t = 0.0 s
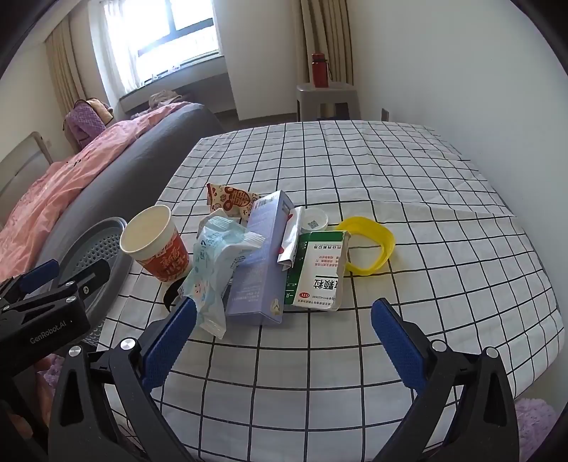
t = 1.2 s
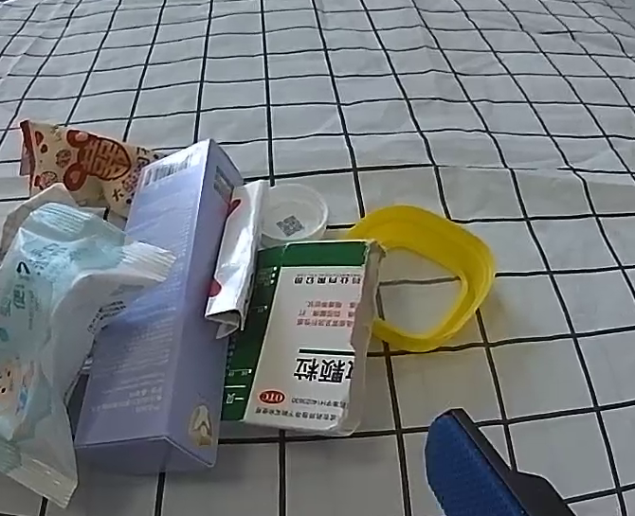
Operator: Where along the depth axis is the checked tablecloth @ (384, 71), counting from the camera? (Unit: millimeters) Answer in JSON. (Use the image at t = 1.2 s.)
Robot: {"value_mm": 413}
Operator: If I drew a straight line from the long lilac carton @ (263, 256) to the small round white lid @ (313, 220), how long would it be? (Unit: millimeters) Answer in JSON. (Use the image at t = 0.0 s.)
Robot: {"value_mm": 110}
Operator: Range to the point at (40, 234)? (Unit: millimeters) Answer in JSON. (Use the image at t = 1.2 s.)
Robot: {"value_mm": 218}
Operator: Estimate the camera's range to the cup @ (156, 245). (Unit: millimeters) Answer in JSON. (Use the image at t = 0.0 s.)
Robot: {"value_mm": 194}
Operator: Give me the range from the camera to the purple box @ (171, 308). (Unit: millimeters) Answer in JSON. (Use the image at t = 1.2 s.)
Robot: {"value_mm": 211}
